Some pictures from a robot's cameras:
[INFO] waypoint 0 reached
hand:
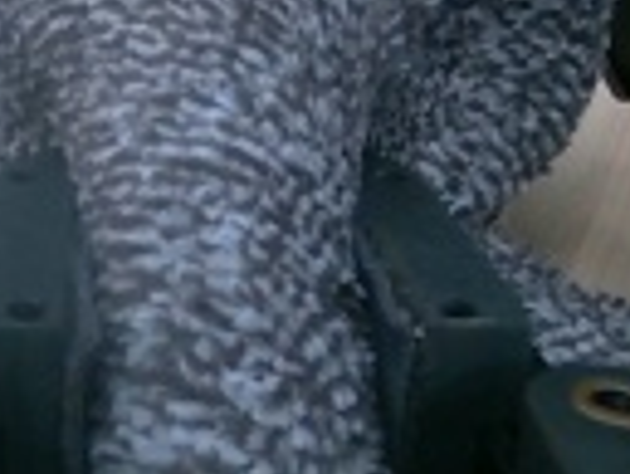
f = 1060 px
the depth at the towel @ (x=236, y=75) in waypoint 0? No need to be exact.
8 centimeters.
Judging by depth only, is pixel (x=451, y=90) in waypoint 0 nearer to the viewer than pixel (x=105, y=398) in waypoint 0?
Nope.
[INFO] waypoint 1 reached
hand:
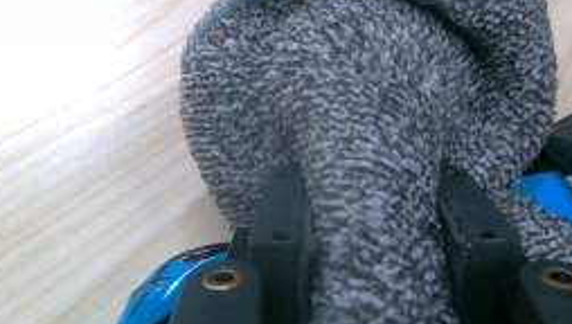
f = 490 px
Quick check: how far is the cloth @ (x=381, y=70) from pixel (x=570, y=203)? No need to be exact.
8 centimeters.
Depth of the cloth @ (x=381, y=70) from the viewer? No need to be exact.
9 centimeters.
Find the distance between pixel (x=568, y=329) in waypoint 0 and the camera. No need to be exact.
9 centimeters.
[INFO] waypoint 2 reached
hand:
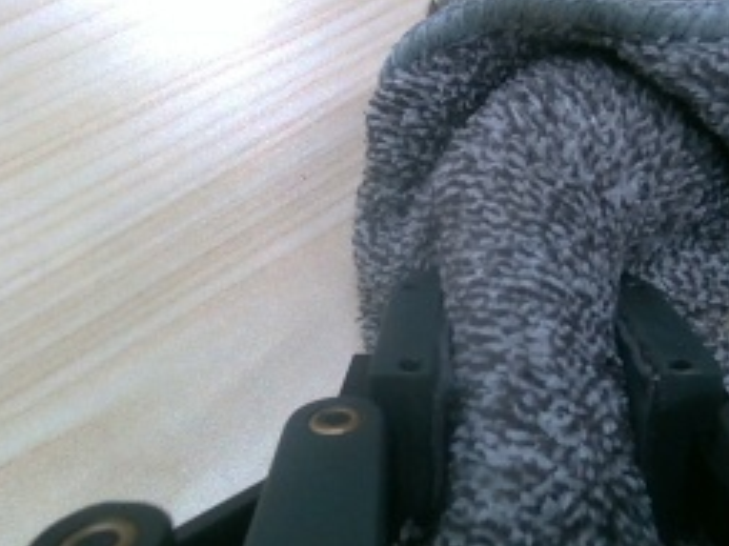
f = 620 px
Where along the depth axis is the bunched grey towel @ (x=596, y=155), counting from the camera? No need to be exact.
8 centimeters.
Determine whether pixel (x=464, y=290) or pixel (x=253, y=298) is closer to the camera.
Pixel (x=464, y=290).
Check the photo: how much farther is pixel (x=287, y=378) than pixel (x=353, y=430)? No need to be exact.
6 centimeters.
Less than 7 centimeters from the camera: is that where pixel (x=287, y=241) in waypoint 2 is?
Nope.
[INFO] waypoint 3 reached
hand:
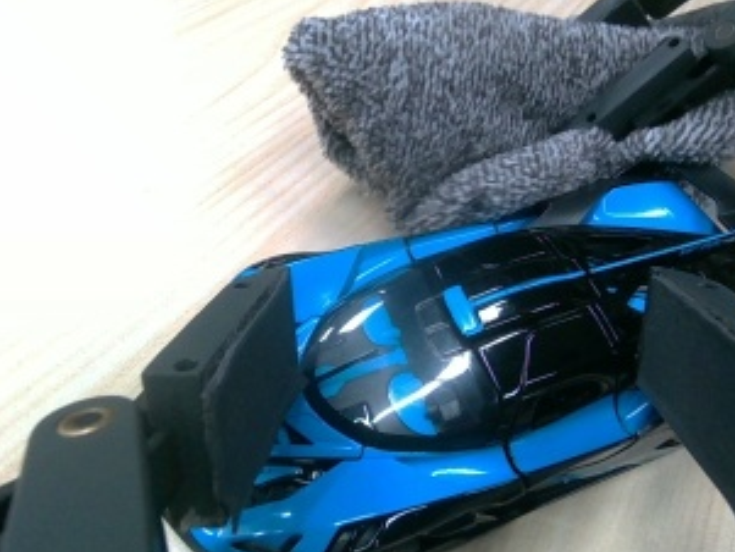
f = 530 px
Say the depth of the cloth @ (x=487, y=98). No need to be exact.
13 centimeters.
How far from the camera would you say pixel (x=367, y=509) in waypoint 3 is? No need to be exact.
9 centimeters.
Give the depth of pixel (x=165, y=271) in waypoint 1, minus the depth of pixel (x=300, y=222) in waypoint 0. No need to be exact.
2 centimeters.
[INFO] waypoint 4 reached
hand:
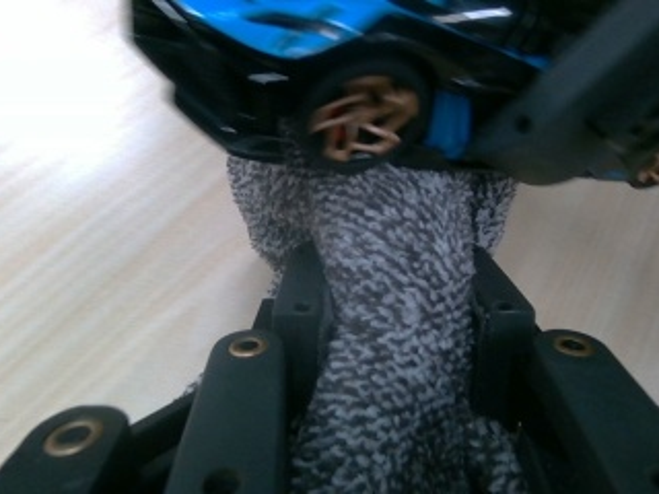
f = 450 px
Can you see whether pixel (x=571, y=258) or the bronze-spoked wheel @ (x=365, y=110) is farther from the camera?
Pixel (x=571, y=258).
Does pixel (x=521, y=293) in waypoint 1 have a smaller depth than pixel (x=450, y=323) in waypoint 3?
Yep.
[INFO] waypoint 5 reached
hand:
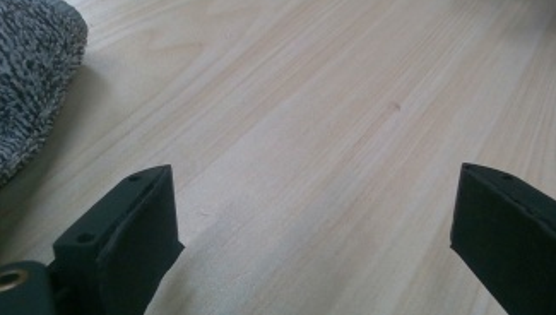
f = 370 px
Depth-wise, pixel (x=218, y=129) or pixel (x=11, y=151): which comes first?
Pixel (x=11, y=151).
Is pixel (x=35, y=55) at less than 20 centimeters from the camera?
Yep.
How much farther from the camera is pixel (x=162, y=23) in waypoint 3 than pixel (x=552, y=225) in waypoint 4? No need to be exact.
7 centimeters.
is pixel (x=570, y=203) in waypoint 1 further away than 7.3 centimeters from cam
Yep.
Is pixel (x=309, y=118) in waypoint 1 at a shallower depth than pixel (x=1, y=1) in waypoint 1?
Yep.
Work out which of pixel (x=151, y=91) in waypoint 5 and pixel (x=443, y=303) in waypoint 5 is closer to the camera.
Pixel (x=443, y=303) in waypoint 5.
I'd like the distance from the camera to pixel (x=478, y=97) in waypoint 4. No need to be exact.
8 centimeters.
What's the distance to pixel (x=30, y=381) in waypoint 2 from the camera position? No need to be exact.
13 centimeters.
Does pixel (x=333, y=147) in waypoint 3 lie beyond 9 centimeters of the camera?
Yep.
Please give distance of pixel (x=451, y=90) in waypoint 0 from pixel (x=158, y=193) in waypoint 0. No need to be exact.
4 centimeters.
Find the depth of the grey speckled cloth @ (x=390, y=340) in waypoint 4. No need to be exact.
7 centimeters.
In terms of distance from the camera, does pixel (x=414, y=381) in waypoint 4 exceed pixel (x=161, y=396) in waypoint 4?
Nope.
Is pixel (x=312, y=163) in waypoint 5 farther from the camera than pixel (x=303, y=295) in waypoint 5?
Yep.
